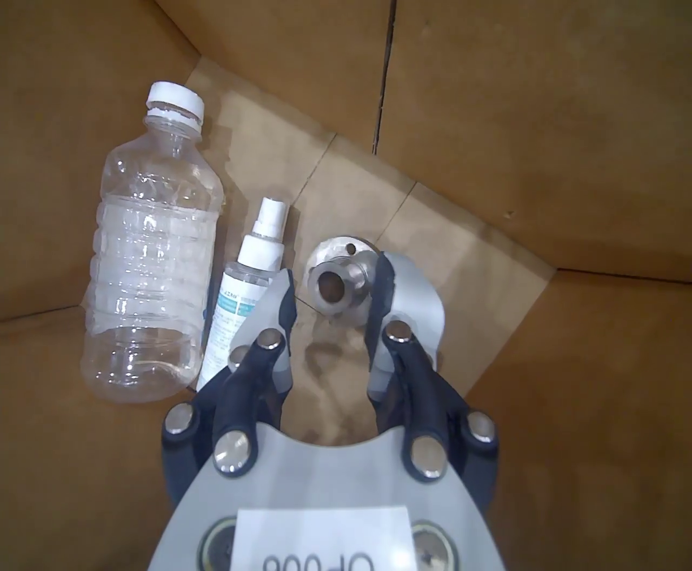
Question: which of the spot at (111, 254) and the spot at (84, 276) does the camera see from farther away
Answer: The spot at (84, 276)

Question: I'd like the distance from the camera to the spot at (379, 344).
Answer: 8.5 cm

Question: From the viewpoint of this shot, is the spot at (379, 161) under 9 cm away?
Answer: No

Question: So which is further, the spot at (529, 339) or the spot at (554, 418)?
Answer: The spot at (529, 339)

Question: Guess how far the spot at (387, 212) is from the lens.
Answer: 17.0 cm

